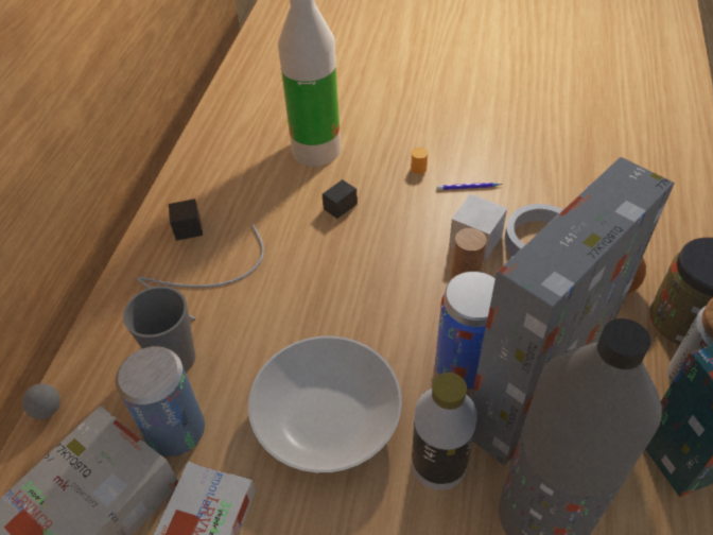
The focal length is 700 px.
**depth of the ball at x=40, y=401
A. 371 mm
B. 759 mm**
B.

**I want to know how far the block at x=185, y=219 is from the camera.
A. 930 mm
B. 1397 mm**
A.

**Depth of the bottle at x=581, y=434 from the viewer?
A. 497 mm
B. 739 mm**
A.

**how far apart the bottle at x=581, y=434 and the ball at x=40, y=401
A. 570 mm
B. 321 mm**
A.

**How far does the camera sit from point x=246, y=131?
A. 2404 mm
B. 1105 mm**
B.

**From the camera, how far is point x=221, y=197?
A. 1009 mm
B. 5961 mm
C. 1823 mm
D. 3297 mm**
A.

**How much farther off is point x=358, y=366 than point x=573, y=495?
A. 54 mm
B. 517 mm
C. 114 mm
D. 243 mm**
D.

